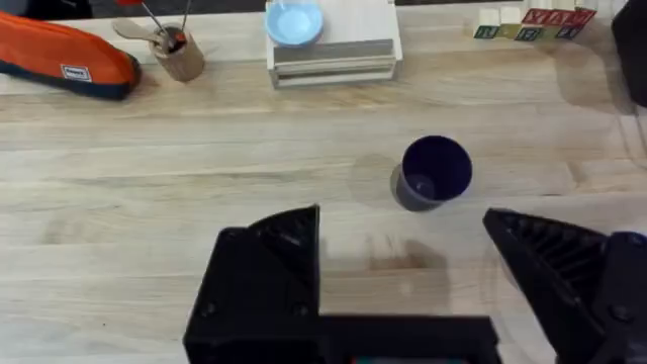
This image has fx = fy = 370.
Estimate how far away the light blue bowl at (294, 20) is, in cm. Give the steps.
True size ≈ 7.8 cm
Opposite edges: (265, 23), (322, 23)
Size in pixels = 322 - 265 = 57 px
Depth = focal length * true size / size in pixels = 370 * 7.8 / 57 = 50.6 cm
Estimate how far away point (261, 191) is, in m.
0.506
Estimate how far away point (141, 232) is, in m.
0.495
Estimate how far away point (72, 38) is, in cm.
47.5
